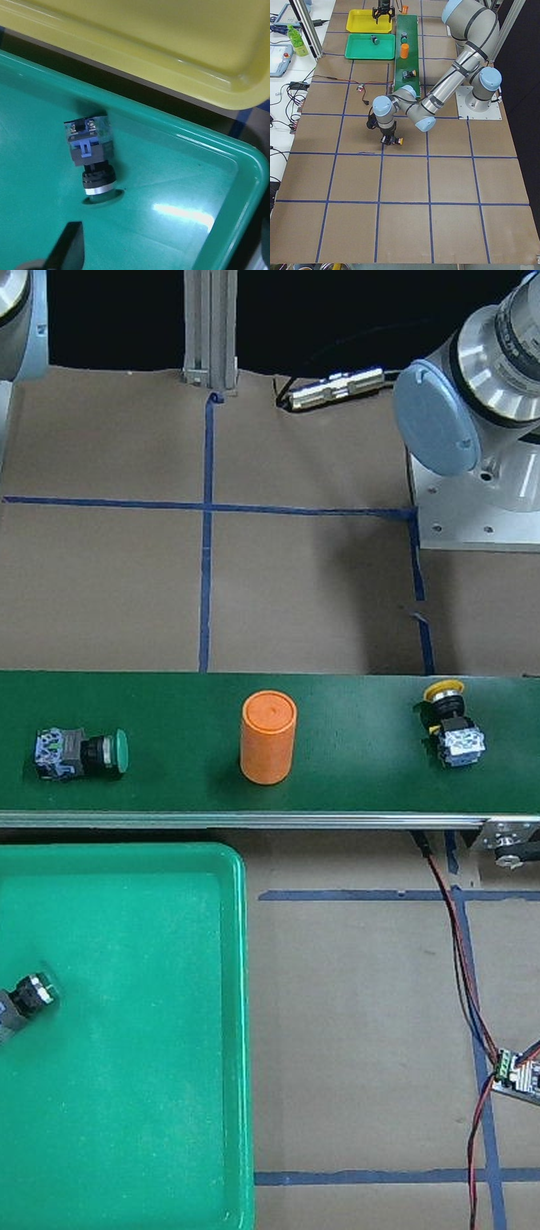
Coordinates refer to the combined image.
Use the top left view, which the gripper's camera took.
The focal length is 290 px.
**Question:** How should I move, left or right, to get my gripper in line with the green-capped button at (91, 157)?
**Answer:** Left

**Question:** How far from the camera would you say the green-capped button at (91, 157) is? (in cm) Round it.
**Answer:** Roughly 24 centimetres

